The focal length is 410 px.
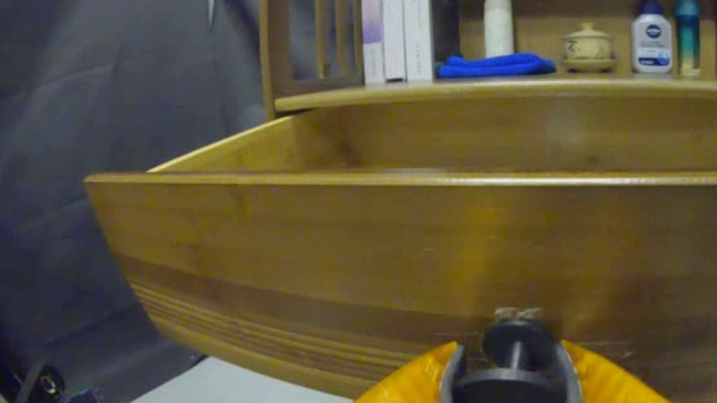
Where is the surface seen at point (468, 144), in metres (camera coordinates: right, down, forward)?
(0.111, -0.067, 0.409)

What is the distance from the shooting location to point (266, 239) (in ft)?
0.64

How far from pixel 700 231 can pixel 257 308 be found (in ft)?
0.71

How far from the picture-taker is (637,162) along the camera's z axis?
333 millimetres

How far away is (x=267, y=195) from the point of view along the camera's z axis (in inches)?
7.25

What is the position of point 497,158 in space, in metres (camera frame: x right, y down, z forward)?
(0.140, -0.050, 0.401)

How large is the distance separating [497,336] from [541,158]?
11.68 inches

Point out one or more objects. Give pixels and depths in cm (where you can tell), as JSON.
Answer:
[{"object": "worktop", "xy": [557, 91]}, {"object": "dark round knob", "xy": [509, 383], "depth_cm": 10.5}, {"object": "small lidded ceramic pot", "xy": [589, 49], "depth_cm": 48.4}, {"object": "drawer", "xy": [557, 267], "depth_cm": 13.4}, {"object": "folded blue cloth", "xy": [494, 64], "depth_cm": 51.0}]

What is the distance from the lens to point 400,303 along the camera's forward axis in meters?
0.17

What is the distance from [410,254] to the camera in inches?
6.29

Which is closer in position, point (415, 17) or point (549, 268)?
point (549, 268)

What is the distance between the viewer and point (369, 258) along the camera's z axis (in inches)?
6.68

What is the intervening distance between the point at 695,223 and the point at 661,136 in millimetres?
280

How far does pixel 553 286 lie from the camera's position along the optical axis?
0.454ft

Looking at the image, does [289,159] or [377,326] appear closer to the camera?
[377,326]

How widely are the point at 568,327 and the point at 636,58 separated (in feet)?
1.83

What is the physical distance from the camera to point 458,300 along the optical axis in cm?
15.9

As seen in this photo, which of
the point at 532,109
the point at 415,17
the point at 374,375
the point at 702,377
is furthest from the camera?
the point at 415,17
